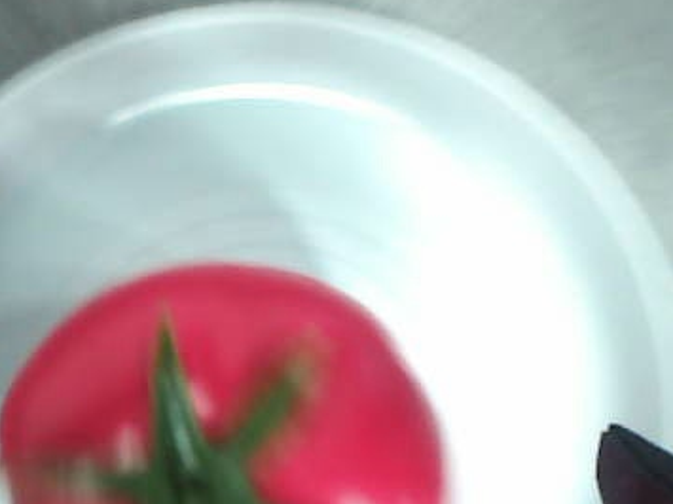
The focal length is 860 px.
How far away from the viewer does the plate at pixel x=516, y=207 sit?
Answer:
0.20 m
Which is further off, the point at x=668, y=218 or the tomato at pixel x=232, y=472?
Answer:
the point at x=668, y=218
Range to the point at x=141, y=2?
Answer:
0.19 m
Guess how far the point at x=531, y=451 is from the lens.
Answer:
0.21 m
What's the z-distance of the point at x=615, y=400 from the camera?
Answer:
0.21 m
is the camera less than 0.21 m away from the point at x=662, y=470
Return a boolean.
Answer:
true
